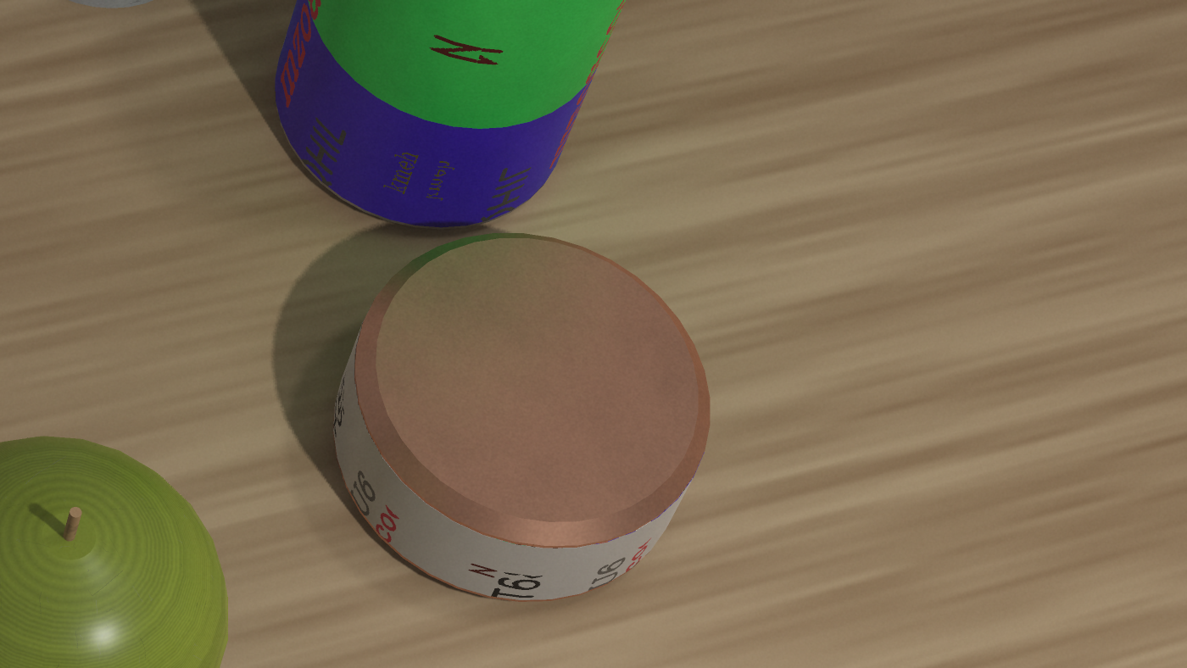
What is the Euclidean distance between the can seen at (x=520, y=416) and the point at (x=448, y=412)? It's about 1.7 cm.
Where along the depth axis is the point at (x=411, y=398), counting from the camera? 90.3 cm, roughly.
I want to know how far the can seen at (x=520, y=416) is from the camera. The depth is 90.8 cm.
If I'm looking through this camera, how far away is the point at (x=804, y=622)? The camera is 93.9 cm from the point at (x=804, y=622).
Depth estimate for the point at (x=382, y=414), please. Roughly 90.0 cm from the viewpoint.
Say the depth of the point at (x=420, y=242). 96.9 cm from the camera.
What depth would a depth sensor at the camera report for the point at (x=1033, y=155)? 103.2 cm from the camera.
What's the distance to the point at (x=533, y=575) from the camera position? It's roughly 90.7 cm from the lens.
